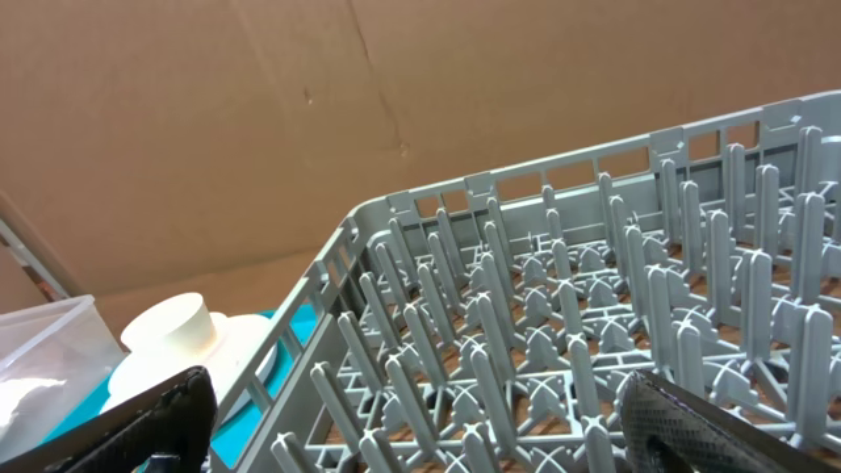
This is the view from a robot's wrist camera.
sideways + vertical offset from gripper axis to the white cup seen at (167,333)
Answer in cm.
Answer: left by 22.6cm and down by 16.7cm
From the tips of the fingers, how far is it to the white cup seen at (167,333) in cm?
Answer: 36.7cm
